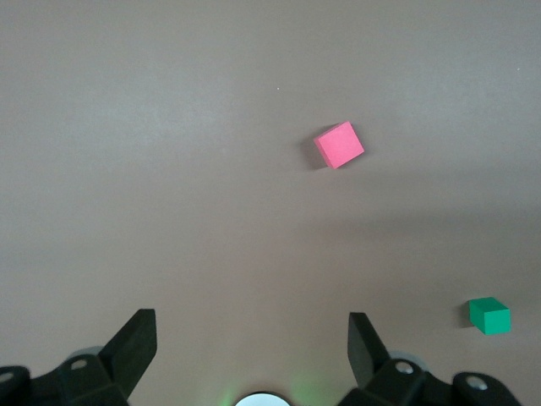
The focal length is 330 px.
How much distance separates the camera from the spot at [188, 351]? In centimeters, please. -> 69.8
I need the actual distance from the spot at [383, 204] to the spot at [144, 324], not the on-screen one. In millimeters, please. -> 570
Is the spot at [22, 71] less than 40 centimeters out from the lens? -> No.
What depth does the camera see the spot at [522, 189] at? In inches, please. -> 24.9
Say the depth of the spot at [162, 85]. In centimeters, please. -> 59.2
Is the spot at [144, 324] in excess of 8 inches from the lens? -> No.
